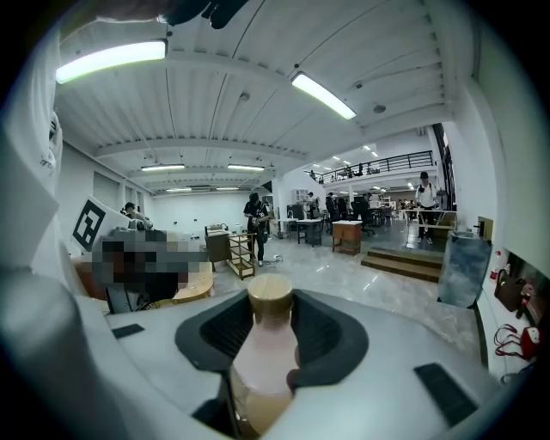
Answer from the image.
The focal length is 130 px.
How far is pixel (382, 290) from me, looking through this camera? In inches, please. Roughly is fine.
53

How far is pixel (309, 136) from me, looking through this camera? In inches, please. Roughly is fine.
105

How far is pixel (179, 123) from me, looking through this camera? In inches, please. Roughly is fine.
63

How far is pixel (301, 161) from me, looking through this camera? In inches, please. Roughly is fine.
156

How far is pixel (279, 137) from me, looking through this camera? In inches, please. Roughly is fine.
105

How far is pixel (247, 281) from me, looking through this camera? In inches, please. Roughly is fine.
81

